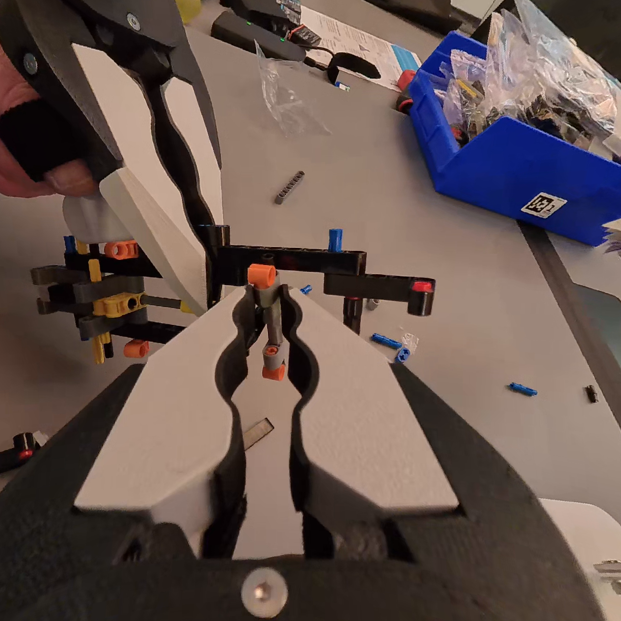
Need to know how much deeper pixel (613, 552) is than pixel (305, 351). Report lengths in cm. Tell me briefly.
18.0cm behind.
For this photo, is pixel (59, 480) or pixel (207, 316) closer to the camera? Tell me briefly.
It's pixel (59, 480).
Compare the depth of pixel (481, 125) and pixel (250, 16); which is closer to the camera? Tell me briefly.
That's pixel (481, 125).
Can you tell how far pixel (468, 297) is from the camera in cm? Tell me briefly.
39.3cm from the camera.
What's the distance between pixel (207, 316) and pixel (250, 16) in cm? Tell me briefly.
Best guess: 64.2cm.
